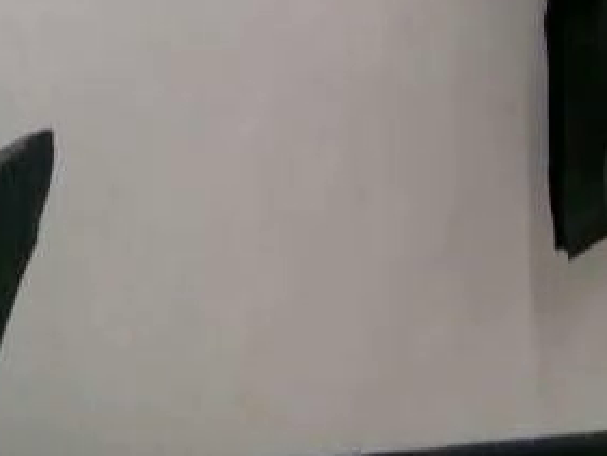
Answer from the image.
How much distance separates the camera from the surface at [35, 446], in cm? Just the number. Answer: 60.0
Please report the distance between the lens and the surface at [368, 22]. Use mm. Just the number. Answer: 474
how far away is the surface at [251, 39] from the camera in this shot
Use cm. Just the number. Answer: 47.7
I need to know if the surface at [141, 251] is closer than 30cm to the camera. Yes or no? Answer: no
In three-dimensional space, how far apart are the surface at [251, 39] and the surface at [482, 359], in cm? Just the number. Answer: 26.6
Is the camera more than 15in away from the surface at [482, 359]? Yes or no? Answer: yes
